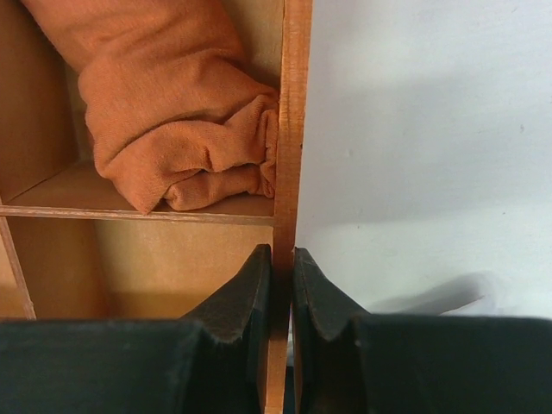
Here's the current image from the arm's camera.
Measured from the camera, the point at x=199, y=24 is 12.0 cm away.
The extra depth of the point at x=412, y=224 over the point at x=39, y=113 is 2.7 cm.
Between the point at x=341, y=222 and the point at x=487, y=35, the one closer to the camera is the point at x=487, y=35.
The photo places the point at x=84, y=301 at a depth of 17.3 cm.
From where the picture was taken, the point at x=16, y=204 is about 13.0 cm away.
